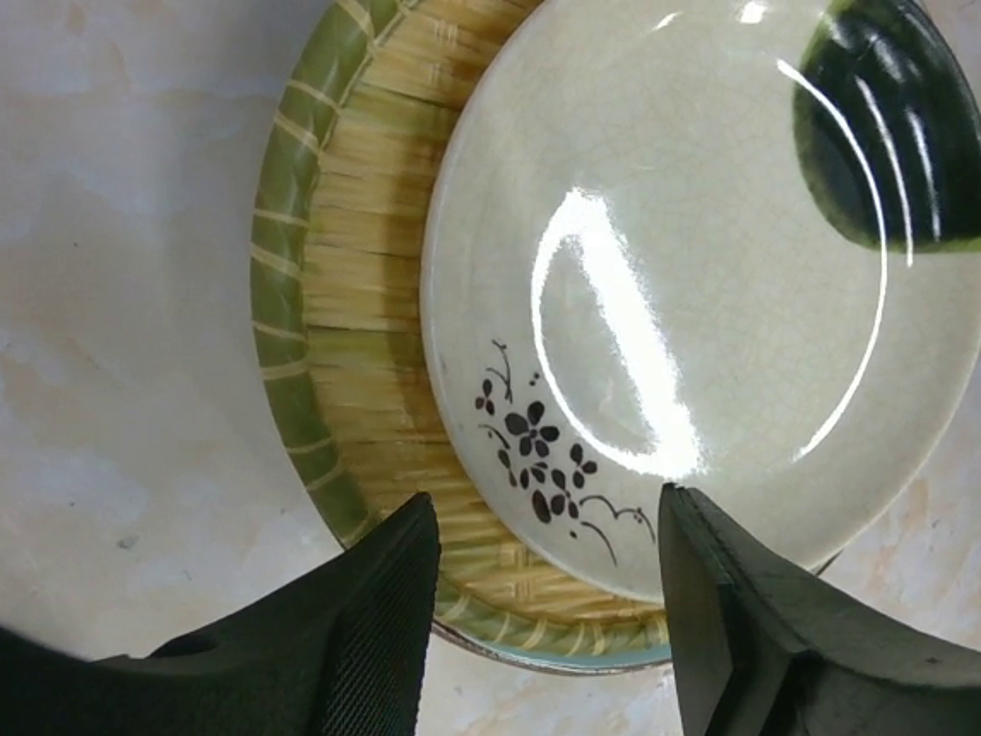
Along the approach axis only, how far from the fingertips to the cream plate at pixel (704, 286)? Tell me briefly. 6.2cm ahead.
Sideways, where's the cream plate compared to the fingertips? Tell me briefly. Roughly 3.6cm to the right.
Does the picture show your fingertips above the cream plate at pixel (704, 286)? No.
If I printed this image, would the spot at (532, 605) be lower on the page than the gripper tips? Yes.
